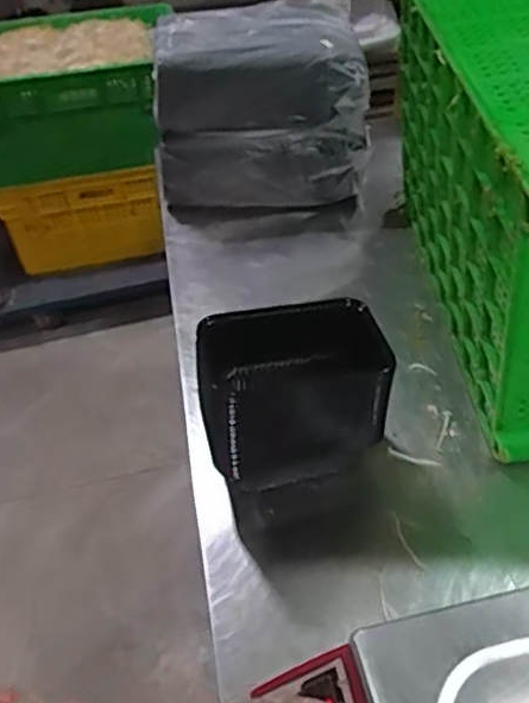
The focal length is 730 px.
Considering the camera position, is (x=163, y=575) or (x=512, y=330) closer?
(x=512, y=330)

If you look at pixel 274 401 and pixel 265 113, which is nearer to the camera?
pixel 274 401

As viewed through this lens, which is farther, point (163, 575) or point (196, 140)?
point (163, 575)

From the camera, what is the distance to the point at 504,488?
79.1cm

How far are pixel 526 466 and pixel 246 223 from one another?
1.946ft

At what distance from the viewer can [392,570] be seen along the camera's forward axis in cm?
73.0

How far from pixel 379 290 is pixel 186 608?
0.89 meters

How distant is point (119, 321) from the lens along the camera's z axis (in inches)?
85.22

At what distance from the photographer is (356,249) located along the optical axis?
114.1 cm

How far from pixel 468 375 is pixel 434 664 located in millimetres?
407

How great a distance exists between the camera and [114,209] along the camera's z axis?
2074 millimetres

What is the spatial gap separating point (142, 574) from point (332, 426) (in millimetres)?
1066

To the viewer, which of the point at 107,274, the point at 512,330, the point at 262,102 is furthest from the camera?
the point at 107,274

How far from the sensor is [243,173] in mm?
1157

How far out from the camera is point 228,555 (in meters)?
0.76

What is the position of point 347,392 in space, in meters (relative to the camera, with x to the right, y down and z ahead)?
(0.081, 0.040, 0.713)

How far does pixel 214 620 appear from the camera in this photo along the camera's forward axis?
27.71 inches

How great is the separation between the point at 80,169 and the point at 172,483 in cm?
85.8

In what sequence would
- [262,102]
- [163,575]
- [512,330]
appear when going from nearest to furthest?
[512,330], [262,102], [163,575]

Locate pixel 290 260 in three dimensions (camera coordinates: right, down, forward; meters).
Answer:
(0.041, -0.143, 1.139)

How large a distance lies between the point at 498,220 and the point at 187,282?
1.756 feet

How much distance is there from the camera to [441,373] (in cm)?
93.1

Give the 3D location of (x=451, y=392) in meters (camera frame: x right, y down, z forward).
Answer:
(0.233, 0.051, 0.912)
